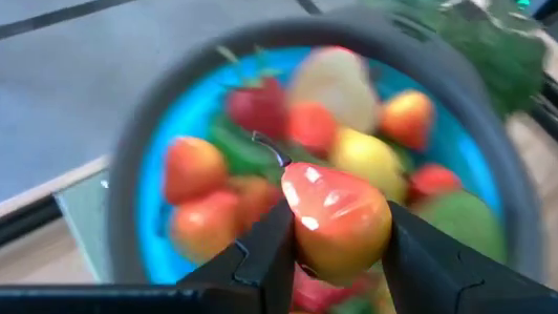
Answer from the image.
Judging by the image, how wide do you think the red-and-yellow toy fruit at (336, 220) is (inches)? about 1.0 in
What's the distance from my viewpoint to the red-and-yellow toy fruit at (336, 220) (inches)? about 3.3 in
